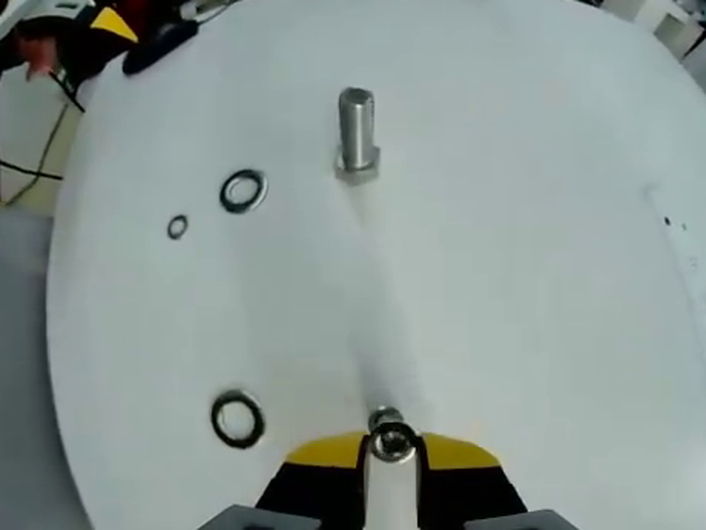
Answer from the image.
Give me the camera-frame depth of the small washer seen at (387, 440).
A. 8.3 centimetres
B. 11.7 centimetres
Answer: B.
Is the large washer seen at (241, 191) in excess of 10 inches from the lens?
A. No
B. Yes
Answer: A.
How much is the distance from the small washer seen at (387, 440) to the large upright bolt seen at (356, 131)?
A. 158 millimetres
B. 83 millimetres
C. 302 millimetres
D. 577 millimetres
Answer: A.
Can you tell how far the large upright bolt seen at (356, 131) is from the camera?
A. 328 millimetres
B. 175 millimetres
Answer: B.
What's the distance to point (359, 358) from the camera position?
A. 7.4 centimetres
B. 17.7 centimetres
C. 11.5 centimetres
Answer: B.
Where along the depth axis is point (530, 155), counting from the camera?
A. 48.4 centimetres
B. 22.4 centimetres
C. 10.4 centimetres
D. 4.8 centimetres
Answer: B.
